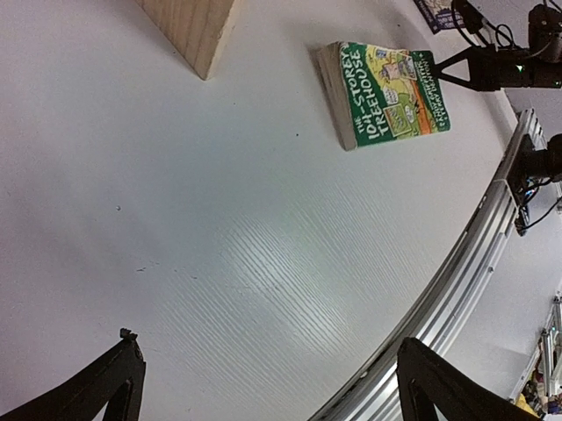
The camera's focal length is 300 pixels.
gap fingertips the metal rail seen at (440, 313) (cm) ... 39.7
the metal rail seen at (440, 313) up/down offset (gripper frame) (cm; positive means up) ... -22.1
